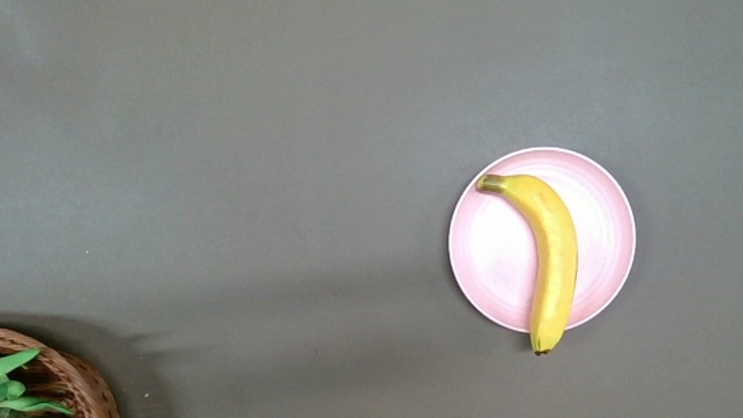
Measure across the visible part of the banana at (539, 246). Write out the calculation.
Real size ≈ 16.5 cm
Endpoints: (514, 174), (567, 326)
Size in the image = √((567 − 514)² + (326 − 174)²) = 161 px
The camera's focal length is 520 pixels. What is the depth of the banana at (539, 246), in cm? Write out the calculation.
Distance = focal length × real size ÷ size in the image = 520 × 16.5 ÷ 161 = 53.3 cm
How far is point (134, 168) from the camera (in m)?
0.581
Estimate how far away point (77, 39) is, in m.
0.563
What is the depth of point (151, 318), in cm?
60.5
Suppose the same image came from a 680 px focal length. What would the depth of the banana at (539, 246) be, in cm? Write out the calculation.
Distance = focal length × real size ÷ size in the image = 680 × 16.5 ÷ 161 = 69.7 cm
